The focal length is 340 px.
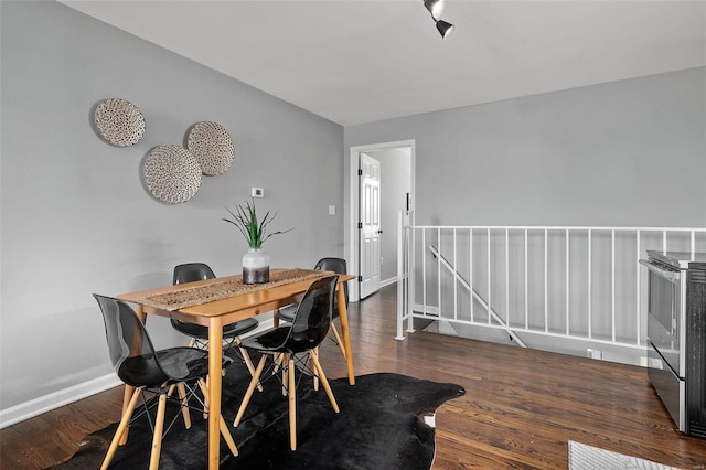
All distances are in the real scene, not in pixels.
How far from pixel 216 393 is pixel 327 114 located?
3.66 metres

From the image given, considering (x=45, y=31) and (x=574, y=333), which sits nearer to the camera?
(x=45, y=31)

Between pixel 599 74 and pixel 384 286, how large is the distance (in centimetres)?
407

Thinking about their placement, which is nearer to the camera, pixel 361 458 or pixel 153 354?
pixel 153 354

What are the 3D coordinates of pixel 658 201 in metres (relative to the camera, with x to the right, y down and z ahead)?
(2.89, -0.32, 3.20)

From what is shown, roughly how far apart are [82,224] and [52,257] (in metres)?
0.26

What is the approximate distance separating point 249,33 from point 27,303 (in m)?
2.26

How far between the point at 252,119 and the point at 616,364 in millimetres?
3920

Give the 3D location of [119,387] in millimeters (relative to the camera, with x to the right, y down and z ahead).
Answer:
(-1660, 1087, 2402)

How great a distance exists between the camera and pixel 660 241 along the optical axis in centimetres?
318

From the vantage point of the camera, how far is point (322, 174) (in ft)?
14.8

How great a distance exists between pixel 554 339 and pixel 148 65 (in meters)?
4.60

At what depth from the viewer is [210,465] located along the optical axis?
1403 mm

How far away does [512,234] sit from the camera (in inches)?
151

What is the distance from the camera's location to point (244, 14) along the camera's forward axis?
2229 mm

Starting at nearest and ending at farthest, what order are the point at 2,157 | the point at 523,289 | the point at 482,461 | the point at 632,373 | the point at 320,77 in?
the point at 482,461 < the point at 2,157 < the point at 632,373 < the point at 320,77 < the point at 523,289

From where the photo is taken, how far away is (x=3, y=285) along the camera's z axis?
1.93m

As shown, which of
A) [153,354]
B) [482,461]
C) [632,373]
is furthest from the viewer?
[632,373]

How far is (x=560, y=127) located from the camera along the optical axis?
3570 mm

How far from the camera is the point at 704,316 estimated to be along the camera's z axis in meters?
1.79

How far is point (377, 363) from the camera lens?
278 centimetres

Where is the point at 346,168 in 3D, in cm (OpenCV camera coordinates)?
(-9, -97, 491)

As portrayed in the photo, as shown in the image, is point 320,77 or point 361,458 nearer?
point 361,458
